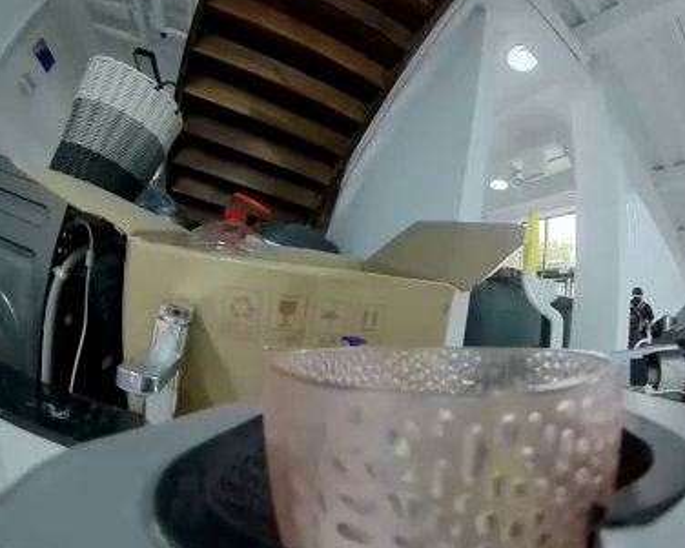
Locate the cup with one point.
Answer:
(443, 512)

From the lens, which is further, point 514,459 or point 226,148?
point 226,148

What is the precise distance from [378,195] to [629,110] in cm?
210.1

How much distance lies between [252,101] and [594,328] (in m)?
2.40

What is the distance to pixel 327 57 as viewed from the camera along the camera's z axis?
139.2 cm

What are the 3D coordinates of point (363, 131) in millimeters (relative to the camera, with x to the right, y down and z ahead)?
(103, -968, 1757)

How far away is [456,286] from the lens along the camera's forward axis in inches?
19.98

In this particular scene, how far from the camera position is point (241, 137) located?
1873mm

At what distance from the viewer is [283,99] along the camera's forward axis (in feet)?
5.49

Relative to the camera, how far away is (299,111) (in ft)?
5.75

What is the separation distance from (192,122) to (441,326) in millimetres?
2137

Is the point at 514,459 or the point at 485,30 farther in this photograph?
the point at 485,30

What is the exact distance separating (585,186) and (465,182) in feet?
3.08

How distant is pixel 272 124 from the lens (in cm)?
173.4

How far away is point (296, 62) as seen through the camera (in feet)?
4.94

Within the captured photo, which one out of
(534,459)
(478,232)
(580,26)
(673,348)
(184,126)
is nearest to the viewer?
(534,459)

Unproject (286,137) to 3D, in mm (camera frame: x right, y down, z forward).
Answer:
(-427, -942, 1861)

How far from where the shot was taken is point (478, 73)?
881 mm
